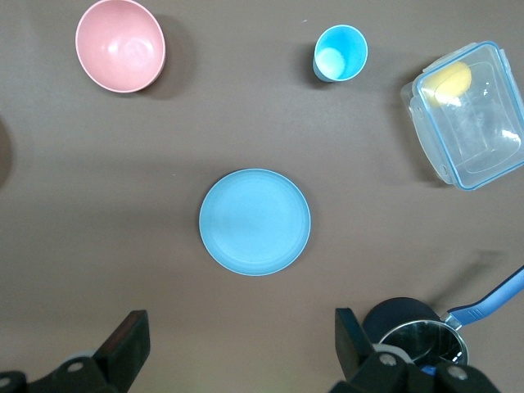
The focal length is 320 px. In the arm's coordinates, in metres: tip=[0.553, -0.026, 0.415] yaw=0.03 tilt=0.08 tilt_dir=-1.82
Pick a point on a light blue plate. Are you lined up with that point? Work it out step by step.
Light blue plate: at (255, 217)
Going straight down, the gripper lands at: (260, 186)
Offset right in the picture ~ -0.010 m
Offset up in the picture ~ -0.060 m
Picture right, in the arm's axes = (cos(yaw), sin(yaw)) = (cos(0.03), sin(0.03)) = (1.000, 0.030)
Picture up, in the arm's axes = (-sin(yaw), cos(yaw)) = (-0.030, 1.000)
Move = offset right * picture right + offset up * picture up = -0.010 * (1.000, 0.030) + (-0.060) * (-0.030, 1.000) = (-0.008, -0.060) m
New position = tip + move = (0.553, -0.026) + (-0.008, -0.060) = (0.545, -0.086) m
Distance to move = sqrt((-0.008)**2 + (-0.060)**2) = 0.061 m
Lined up (within 0.02 m)? 0.061 >= 0.02, so no
